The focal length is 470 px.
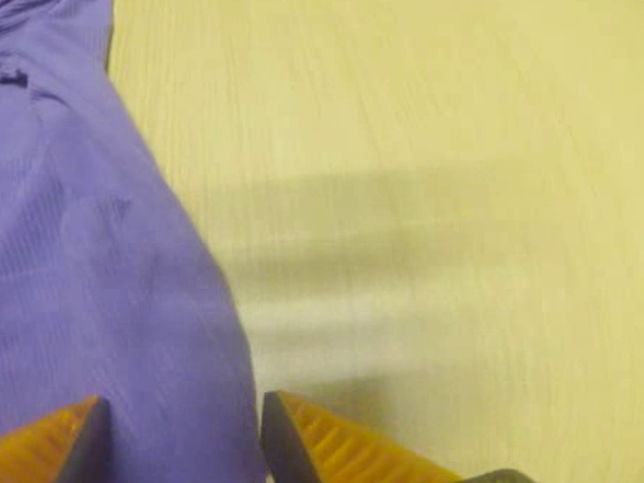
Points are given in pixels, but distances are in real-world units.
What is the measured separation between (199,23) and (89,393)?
230 millimetres

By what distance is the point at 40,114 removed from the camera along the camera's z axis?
18.7cm

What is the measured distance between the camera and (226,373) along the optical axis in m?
0.16

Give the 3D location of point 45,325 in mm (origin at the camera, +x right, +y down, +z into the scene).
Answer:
(-107, 41, 158)

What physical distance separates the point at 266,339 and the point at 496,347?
0.299 feet

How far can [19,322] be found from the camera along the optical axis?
0.16 meters

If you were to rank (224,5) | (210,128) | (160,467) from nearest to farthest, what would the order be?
(160,467), (210,128), (224,5)

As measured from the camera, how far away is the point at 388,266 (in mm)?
184

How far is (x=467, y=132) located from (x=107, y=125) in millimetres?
169

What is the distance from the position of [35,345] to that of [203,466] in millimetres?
86

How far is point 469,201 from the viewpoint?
7.70 inches

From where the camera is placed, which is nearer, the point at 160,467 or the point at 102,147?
the point at 160,467

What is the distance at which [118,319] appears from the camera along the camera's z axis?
0.516 ft

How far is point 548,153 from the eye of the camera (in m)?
0.21

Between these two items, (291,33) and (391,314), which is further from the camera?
(291,33)

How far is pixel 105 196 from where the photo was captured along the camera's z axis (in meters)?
0.18

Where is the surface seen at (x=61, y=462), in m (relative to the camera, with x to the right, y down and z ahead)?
(-0.060, 0.067, 0.093)

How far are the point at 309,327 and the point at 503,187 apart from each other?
4.31 inches

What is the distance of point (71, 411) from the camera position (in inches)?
4.84

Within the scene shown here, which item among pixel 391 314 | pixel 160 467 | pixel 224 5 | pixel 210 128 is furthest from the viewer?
pixel 224 5

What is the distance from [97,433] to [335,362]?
8.8cm

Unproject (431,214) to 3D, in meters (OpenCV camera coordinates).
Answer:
(0.047, -0.012, 0.193)

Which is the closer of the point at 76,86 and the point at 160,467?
the point at 160,467
